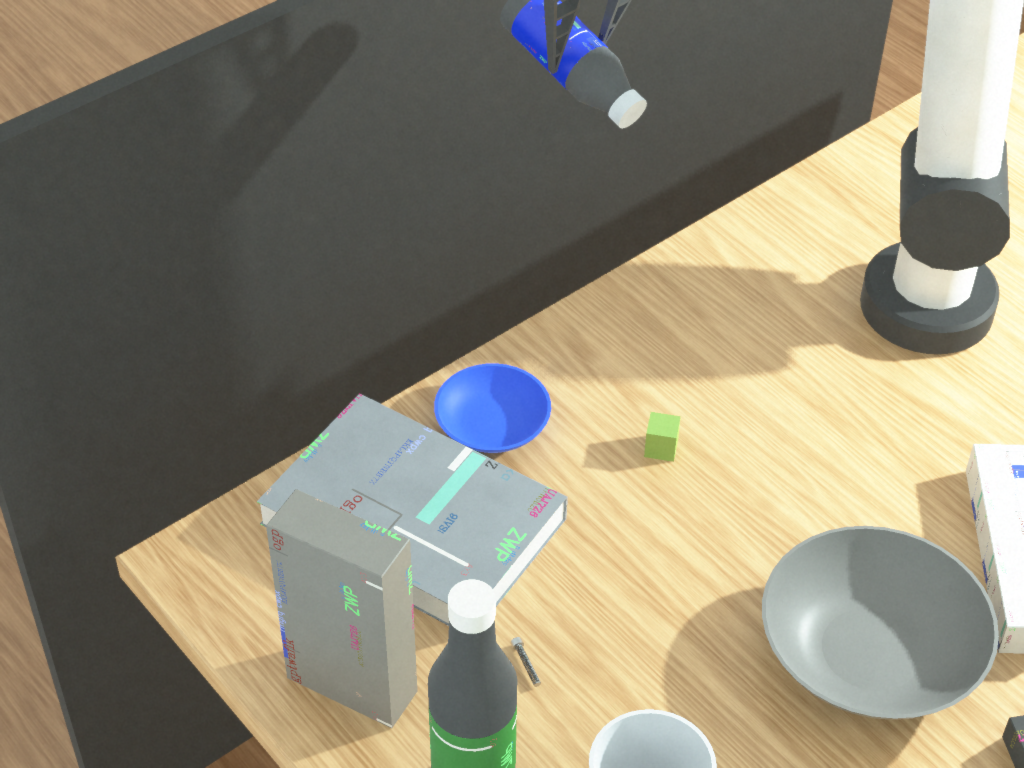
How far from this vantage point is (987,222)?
5.076 feet

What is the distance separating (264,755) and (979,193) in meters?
1.112

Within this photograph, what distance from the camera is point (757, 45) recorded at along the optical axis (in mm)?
2045

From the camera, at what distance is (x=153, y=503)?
5.996 ft

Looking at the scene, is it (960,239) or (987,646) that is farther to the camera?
(960,239)

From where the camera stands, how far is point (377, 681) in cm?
135.3

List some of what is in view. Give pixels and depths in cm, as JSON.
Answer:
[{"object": "box", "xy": [344, 606], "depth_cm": 130.4}, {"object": "bottle", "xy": [472, 687], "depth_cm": 122.3}]

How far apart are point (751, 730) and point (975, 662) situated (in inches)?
6.90

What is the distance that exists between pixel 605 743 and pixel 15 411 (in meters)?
0.639

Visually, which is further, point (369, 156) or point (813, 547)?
point (369, 156)

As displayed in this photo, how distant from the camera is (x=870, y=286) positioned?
166.6cm

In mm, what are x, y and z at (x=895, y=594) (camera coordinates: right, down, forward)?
(300, 164, 1468)

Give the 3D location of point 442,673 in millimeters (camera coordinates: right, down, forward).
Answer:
(-46, 190, 1232)

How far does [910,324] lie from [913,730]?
39.6 centimetres

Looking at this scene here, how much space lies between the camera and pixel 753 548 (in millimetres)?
1508

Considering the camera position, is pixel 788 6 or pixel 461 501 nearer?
pixel 461 501

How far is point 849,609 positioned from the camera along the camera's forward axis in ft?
4.800

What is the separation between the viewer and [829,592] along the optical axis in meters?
1.467
